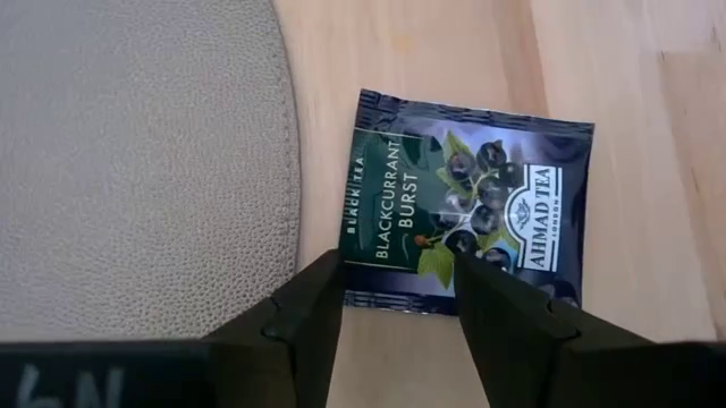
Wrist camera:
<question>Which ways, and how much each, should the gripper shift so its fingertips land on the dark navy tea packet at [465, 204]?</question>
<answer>right 0.7 inches, up 0.8 inches and forward 0.1 inches</answer>
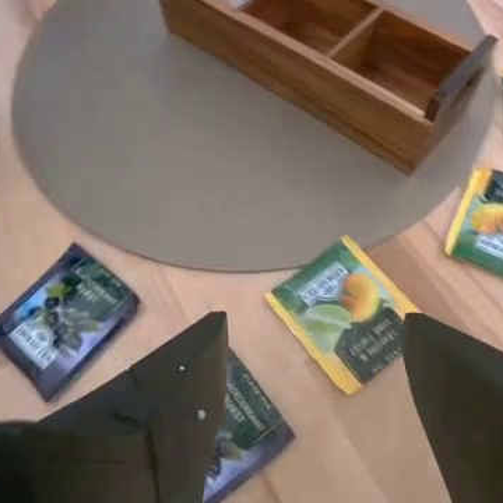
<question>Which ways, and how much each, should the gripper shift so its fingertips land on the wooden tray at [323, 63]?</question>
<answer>right 0.7 inches, up 2.7 inches and forward 8.7 inches</answer>
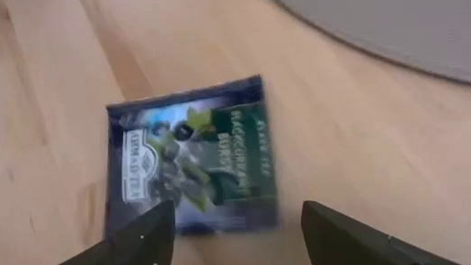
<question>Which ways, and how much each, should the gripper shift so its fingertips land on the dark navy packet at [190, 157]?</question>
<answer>left 0.8 inches, up 0.5 inches and forward 1.0 inches</answer>
